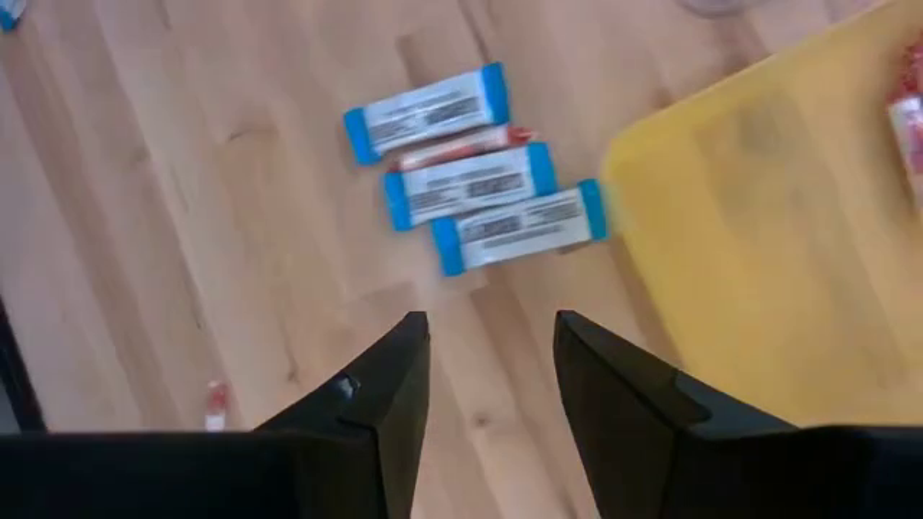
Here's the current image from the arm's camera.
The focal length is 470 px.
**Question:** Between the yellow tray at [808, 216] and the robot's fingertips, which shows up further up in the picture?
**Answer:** The yellow tray at [808, 216] is further up in the picture.

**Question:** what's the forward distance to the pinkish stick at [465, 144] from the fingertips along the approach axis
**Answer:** That'd be 17 centimetres.

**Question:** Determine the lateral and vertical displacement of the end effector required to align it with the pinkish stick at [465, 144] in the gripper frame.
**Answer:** It's 1 centimetre to the left and 2 centimetres up in the gripper's frame.

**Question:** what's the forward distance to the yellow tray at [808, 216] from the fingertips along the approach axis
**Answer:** That'd be 14 centimetres.

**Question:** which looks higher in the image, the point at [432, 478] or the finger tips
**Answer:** The finger tips are higher in the image.

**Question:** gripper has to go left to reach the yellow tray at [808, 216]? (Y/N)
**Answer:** N

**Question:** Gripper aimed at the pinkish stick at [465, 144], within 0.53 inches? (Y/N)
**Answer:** N

